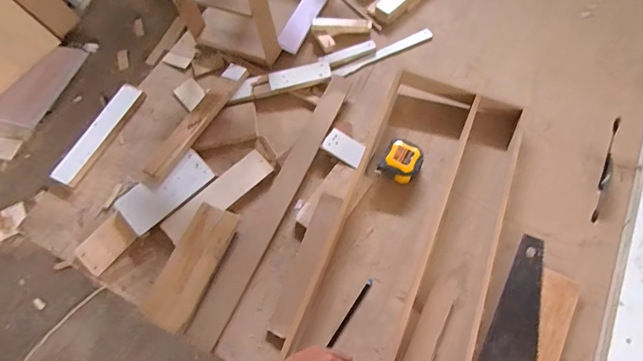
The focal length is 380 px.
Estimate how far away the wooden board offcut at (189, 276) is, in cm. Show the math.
Edge pixels: (222, 210), (158, 326)
Actual size ≈ 24.3 cm
Size in pixels = √((222 - 158)² + (326 - 210)²) = 132 px
Depth = focal length · actual size / size in pixels = 380 · 24.3 / 132 = 70.0 cm
